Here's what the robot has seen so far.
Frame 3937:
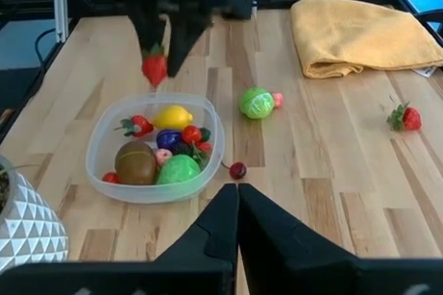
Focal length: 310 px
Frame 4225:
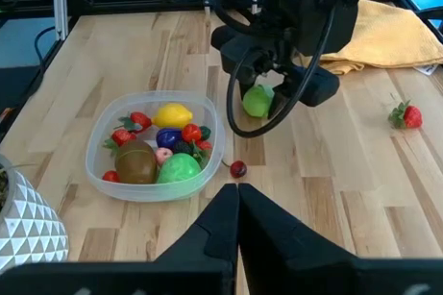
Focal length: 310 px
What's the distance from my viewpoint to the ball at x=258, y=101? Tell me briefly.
Close to 450 millimeters.
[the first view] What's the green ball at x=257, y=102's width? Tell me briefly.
roughly 49 millimeters
